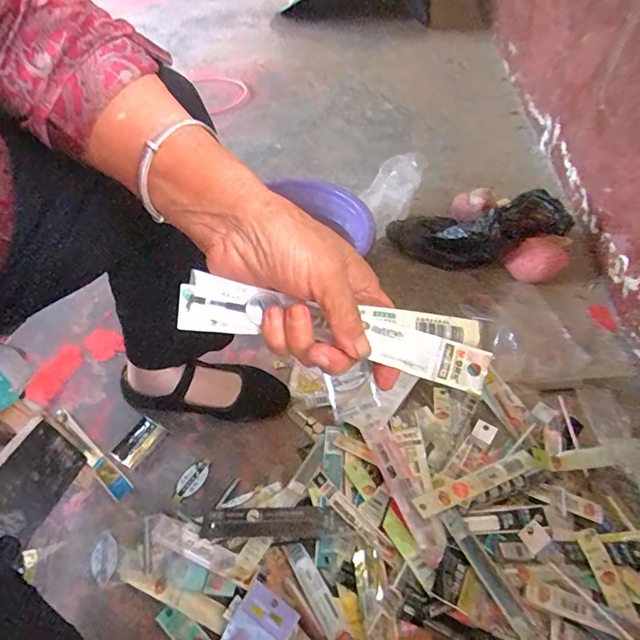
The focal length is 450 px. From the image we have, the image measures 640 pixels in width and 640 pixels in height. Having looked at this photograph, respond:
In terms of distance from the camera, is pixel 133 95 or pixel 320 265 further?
pixel 133 95

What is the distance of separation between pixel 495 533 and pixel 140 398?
1.600ft

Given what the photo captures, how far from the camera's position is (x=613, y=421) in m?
0.633

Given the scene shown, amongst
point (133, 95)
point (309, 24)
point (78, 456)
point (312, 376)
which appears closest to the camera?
point (133, 95)

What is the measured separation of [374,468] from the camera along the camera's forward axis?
565 mm

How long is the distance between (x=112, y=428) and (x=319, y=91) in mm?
1108

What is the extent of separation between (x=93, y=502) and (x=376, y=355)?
0.501 m

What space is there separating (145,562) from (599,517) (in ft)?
1.772

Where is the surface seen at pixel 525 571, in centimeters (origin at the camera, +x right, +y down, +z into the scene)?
(21.7, 26.6, 47.5)

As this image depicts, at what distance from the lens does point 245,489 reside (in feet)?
1.873

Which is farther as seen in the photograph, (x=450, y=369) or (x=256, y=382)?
(x=256, y=382)

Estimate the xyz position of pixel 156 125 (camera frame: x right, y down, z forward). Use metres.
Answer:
(-0.092, -0.109, 0.251)

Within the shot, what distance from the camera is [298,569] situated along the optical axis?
0.488 meters

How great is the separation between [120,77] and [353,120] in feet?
3.546

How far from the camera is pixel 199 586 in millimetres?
496

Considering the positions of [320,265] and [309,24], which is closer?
[320,265]

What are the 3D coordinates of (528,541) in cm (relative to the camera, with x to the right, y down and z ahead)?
(22.8, 24.3, 49.2)

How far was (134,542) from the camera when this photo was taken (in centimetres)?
52.7

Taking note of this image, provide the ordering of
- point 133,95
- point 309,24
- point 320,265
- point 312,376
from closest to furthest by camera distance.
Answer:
point 320,265, point 133,95, point 312,376, point 309,24

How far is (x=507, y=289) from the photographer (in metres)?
0.811

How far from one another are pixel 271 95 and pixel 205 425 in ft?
3.652

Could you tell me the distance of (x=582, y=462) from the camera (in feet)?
1.889

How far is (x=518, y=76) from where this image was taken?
146.4 cm
